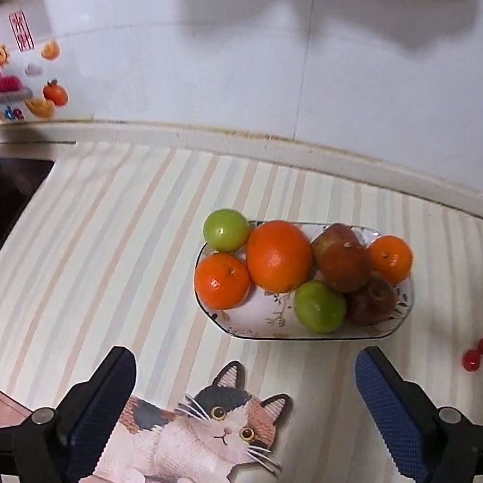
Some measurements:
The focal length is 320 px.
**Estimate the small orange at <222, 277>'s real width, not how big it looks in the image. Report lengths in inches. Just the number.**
2.4

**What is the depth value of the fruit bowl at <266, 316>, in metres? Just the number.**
0.374

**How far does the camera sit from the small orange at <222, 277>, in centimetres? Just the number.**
33.9

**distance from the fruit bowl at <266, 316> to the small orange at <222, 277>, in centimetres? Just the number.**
7.6

